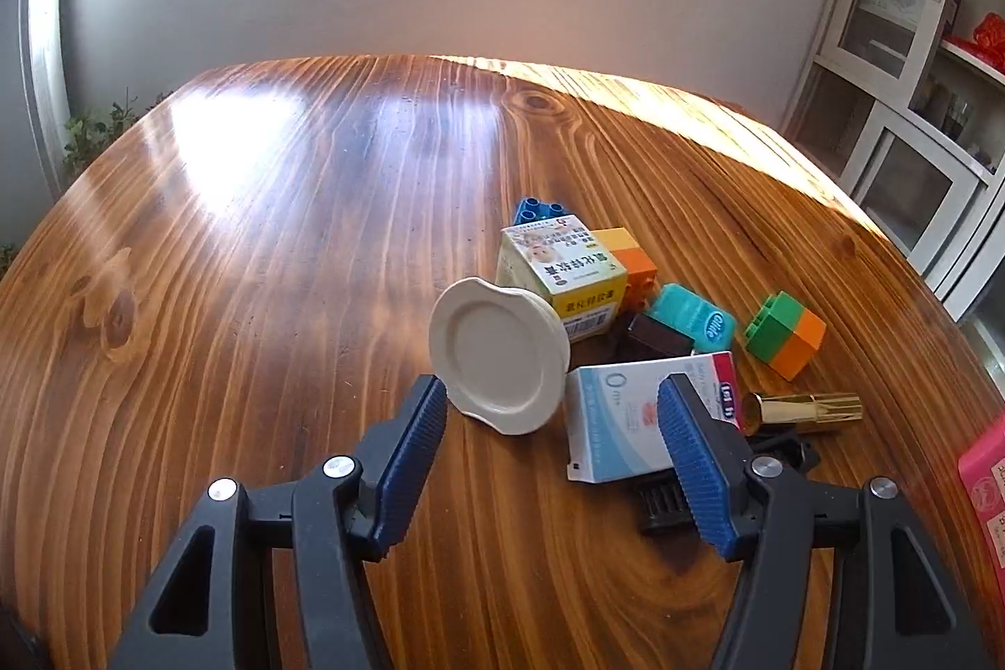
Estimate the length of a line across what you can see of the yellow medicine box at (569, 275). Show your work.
Physical size ≈ 6.9 cm
Edge pixels: (507, 227), (617, 312)
Apparent size = √((617 - 507)² + (312 - 227)²) = 139 px
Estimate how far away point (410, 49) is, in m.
1.00
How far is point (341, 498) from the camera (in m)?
0.07
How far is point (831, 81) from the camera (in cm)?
119.2
